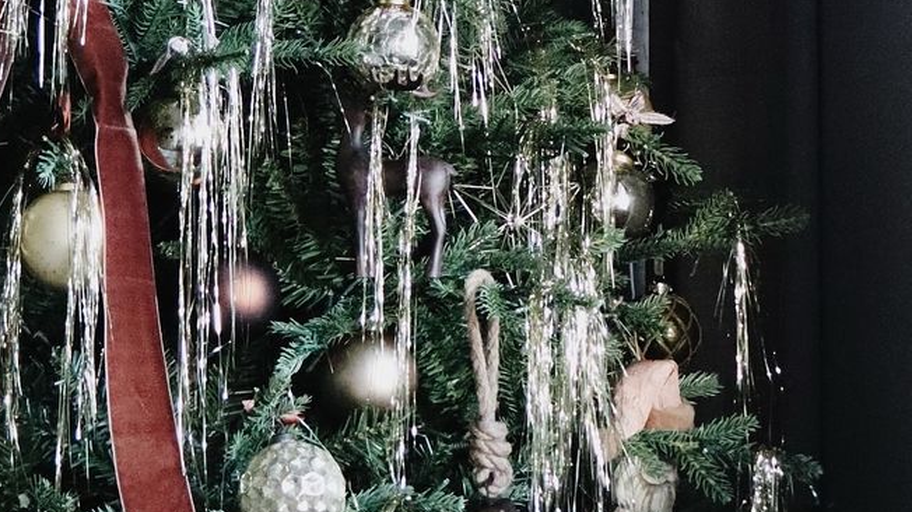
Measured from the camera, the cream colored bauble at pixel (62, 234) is 5.3 feet away.
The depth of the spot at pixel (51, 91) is 5.5 feet.
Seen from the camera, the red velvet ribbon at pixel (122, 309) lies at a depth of 5.2 feet.
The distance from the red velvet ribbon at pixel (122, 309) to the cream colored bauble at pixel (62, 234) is 0.2 feet.
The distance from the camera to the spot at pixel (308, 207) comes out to 5.6 feet.
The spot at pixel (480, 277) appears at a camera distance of 5.4 feet.
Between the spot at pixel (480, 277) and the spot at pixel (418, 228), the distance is 0.2 feet.
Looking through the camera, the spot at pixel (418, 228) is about 5.5 feet away.
